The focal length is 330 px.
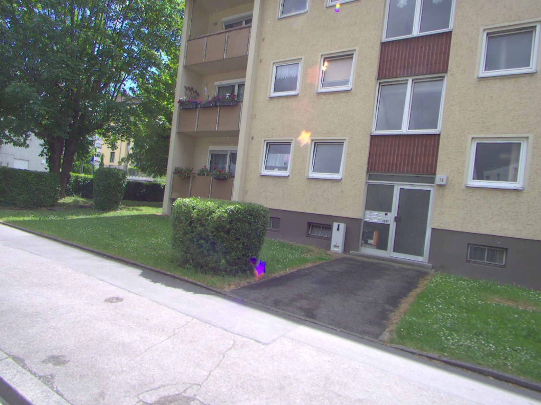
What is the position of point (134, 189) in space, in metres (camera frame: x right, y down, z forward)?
(-10.14, -0.92, 24.83)

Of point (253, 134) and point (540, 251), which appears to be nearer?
point (540, 251)

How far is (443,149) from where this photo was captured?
9.14 m

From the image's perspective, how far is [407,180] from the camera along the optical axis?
973 cm

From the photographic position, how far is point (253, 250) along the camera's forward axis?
19.2 feet

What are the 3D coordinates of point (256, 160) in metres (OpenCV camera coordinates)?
(-0.51, -1.50, 12.34)

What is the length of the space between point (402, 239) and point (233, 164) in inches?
306

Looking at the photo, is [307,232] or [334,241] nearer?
[334,241]

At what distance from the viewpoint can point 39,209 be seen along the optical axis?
13.3 metres

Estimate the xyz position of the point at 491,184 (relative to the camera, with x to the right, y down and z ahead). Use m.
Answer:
(5.63, -0.44, 8.54)

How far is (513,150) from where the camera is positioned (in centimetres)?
829

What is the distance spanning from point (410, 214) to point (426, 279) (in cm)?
254

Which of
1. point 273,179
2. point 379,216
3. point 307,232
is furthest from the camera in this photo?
point 273,179

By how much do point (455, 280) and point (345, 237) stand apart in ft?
11.2

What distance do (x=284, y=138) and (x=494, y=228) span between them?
6.75 metres

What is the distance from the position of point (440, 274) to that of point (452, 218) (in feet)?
5.35

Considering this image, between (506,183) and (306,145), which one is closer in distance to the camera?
(506,183)

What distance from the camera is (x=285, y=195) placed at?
11593 millimetres

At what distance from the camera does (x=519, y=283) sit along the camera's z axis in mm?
8013

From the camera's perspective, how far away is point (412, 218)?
31.4ft

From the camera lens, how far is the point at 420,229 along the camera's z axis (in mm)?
9442

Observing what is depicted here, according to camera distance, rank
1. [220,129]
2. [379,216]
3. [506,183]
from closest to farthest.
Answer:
[506,183] → [379,216] → [220,129]

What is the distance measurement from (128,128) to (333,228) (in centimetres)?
1054
